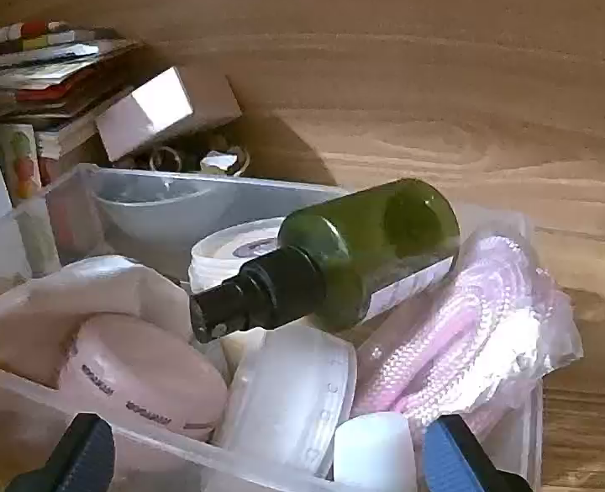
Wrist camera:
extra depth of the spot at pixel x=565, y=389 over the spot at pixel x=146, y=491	7.2 cm
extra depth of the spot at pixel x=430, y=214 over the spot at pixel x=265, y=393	2.3 cm
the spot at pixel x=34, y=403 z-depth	14.3 cm
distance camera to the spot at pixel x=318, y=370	15.2 cm
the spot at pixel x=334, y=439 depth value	14.0 cm
